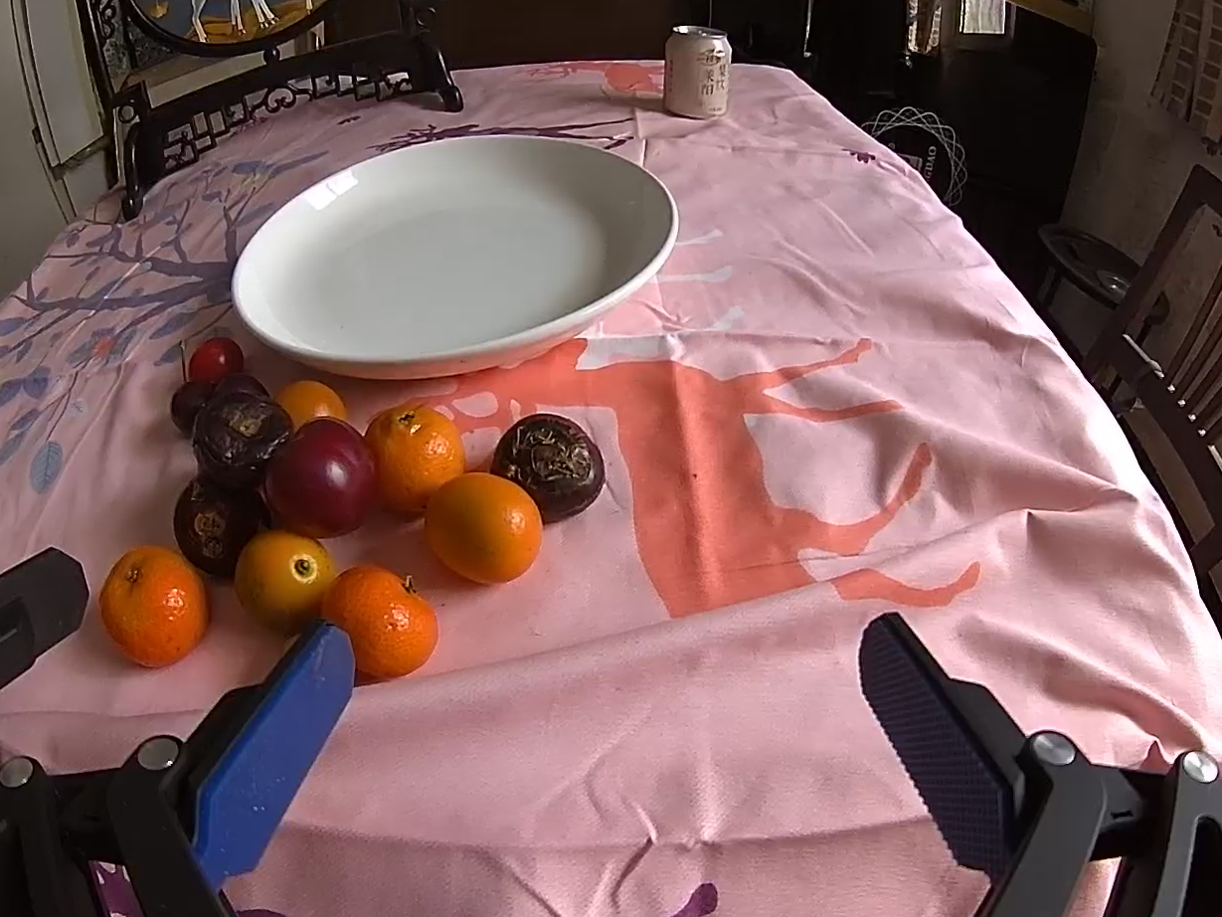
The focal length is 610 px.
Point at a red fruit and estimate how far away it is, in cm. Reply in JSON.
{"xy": [321, 473], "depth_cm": 17.8}
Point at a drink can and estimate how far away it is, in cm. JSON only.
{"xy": [697, 52], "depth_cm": 48.3}
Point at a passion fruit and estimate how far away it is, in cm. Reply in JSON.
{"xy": [548, 456], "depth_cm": 21.8}
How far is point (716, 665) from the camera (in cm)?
17.5
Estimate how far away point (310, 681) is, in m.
0.090
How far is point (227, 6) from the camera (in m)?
0.415
